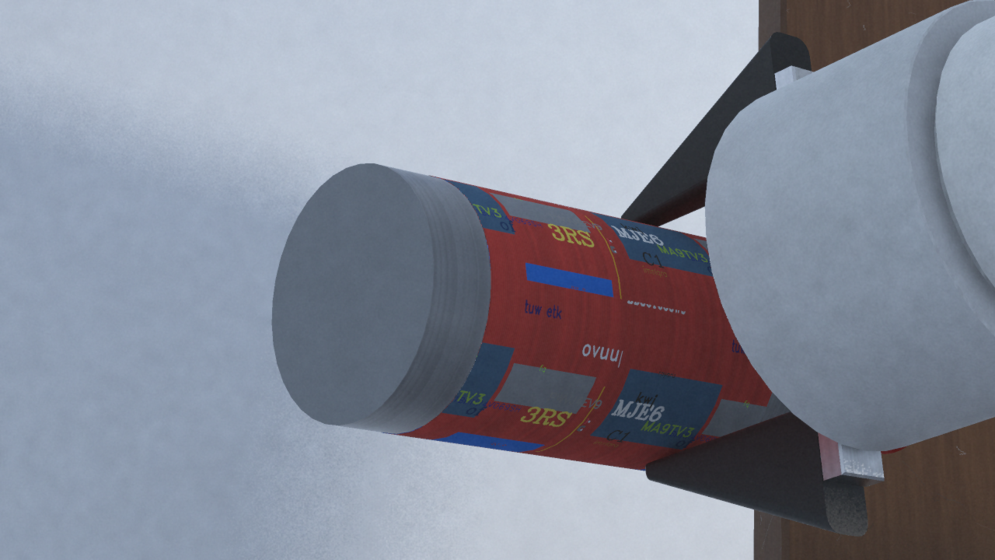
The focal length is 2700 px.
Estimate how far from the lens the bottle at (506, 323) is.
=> 548 millimeters.
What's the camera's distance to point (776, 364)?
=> 535 millimeters.
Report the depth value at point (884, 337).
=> 517 millimeters.
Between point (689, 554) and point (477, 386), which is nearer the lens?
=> Point (477, 386).
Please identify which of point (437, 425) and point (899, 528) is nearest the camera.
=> Point (437, 425).
